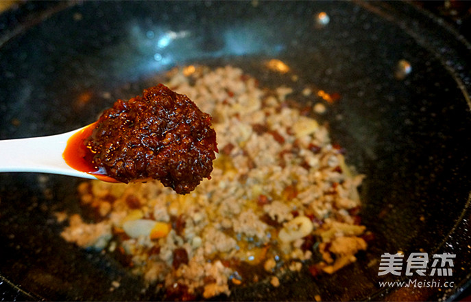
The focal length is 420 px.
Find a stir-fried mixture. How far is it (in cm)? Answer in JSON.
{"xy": [238, 202], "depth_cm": 26.4}
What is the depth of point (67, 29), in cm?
30.6
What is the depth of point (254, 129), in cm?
30.2
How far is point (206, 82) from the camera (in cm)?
33.4
